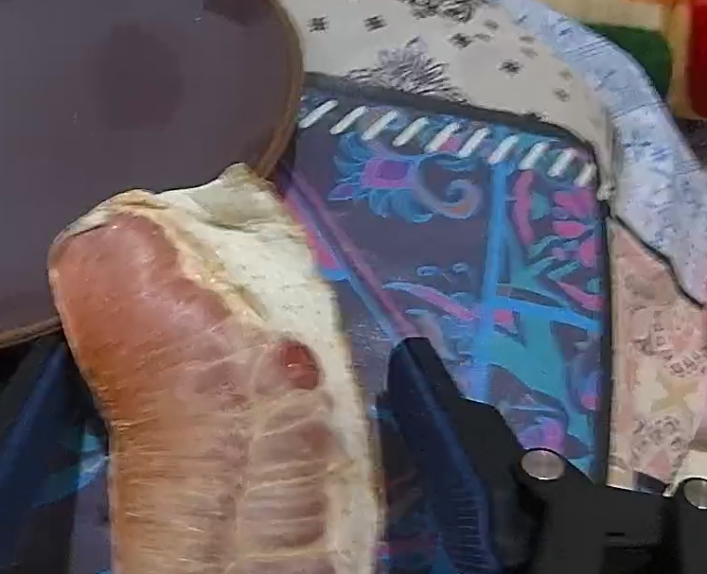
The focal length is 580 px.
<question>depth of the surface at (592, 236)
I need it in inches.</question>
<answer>About 6.6 in.</answer>
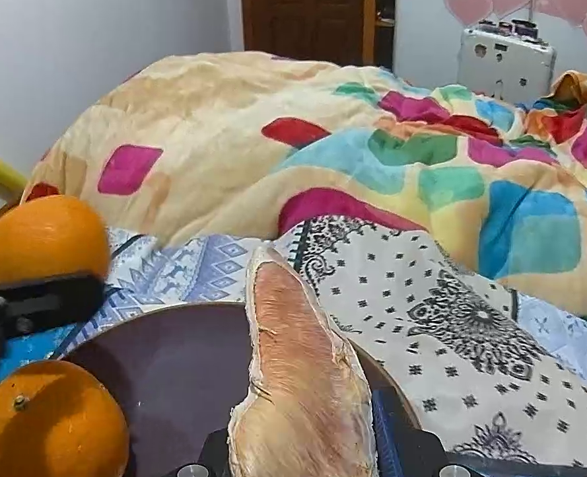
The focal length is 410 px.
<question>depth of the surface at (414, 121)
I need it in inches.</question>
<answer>About 28.7 in.</answer>
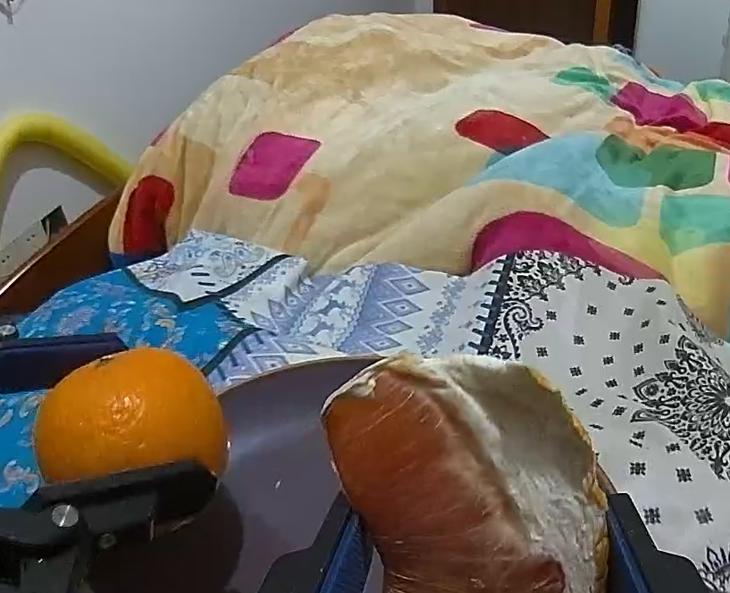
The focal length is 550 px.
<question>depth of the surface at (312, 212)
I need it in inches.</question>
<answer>About 19.4 in.</answer>
